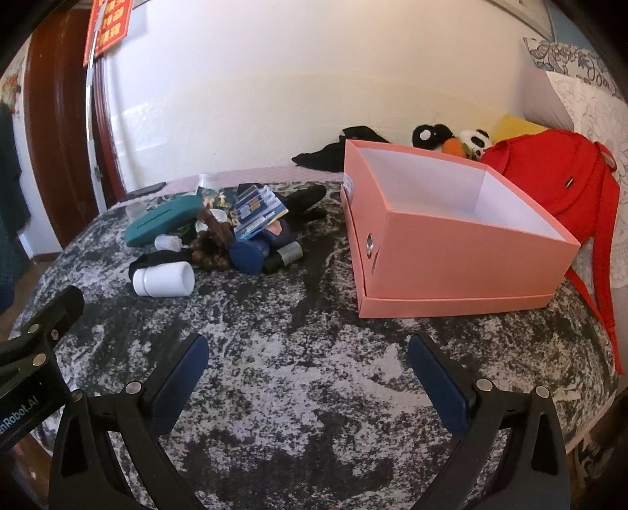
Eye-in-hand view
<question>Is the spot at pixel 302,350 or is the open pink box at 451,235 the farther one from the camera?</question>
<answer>The spot at pixel 302,350.</answer>
